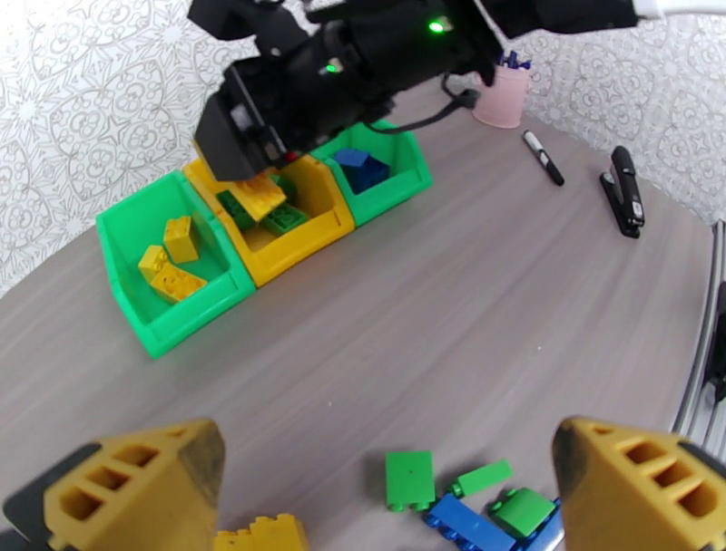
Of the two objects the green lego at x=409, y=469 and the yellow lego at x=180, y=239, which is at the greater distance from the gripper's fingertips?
The yellow lego.

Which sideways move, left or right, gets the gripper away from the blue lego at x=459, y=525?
Left.

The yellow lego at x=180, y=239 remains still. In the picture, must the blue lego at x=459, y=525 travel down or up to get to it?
Up.

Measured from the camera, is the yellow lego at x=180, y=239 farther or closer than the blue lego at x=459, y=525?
Farther.

